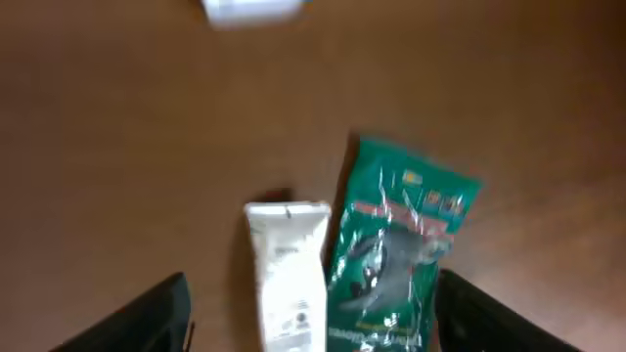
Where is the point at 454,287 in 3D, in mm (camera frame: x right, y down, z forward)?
(37, 30, 84)

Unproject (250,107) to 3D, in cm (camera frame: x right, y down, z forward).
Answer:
(-5.8, -6.4, 29.3)

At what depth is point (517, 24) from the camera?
0.42 m

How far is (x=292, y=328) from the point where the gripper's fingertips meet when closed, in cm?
20.7

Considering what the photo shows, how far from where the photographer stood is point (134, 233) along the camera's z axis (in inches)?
10.26

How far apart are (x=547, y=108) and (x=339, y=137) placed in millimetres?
331

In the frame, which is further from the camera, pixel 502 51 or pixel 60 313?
pixel 502 51

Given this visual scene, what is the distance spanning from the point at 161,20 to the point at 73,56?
0.07 meters

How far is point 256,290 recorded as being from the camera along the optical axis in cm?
29.8

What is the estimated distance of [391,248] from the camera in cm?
33.2

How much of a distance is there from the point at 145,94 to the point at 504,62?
425 millimetres

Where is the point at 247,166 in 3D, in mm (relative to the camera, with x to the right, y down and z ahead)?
(-61, -9, 293)

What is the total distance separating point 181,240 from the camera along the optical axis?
0.898 feet

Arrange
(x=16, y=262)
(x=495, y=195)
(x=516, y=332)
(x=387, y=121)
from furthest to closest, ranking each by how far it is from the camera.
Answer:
(x=495, y=195) > (x=387, y=121) > (x=16, y=262) > (x=516, y=332)

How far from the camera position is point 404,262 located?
1.097ft

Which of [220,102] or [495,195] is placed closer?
[220,102]

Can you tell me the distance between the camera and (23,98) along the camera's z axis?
23.2 centimetres

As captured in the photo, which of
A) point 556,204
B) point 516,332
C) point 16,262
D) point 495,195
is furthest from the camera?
point 556,204

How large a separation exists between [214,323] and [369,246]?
164mm

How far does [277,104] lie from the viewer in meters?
0.30

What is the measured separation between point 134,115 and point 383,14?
0.27 metres

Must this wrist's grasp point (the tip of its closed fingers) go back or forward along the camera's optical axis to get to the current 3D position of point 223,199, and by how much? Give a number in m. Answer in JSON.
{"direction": "forward", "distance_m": 0.191}

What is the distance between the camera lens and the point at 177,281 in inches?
3.51

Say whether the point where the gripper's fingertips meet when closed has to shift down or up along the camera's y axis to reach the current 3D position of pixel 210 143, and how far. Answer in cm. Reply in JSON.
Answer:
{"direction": "up", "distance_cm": 6.3}

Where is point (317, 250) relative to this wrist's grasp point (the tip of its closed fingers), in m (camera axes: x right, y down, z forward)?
(0.004, 0.032, 0.188)

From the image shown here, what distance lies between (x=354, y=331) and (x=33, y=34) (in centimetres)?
37.3

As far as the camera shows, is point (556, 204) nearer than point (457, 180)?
No
